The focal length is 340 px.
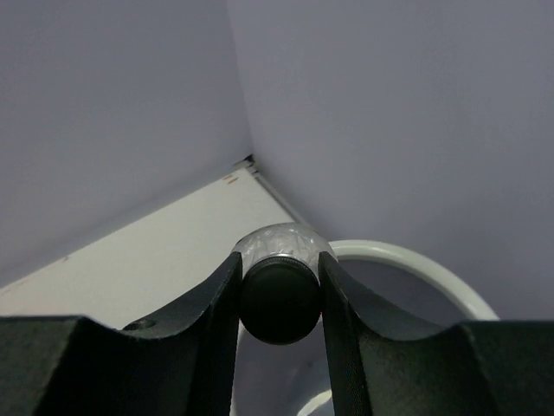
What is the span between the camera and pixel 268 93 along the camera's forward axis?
26.41 inches

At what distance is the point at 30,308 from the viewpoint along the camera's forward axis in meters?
0.648

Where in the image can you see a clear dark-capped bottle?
(280, 237)

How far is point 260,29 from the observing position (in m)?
0.588

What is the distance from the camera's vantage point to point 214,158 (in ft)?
2.758

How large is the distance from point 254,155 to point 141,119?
0.307 meters

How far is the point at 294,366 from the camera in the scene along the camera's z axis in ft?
1.685

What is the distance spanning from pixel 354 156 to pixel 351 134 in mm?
36

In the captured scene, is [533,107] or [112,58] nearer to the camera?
[533,107]

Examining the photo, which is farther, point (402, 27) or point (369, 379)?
point (402, 27)

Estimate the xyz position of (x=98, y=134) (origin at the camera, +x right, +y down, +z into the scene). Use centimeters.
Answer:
(-35.4, -15.0, 64.4)

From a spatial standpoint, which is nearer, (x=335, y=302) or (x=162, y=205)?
(x=335, y=302)

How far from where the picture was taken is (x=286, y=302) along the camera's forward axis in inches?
4.75

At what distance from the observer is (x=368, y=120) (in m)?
0.465

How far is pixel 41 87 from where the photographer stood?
54.8 centimetres

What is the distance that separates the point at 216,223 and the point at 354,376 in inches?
27.38

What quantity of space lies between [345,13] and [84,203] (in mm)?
618

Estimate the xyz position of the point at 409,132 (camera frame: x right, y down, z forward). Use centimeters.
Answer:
(15.3, -9.9, 41.2)
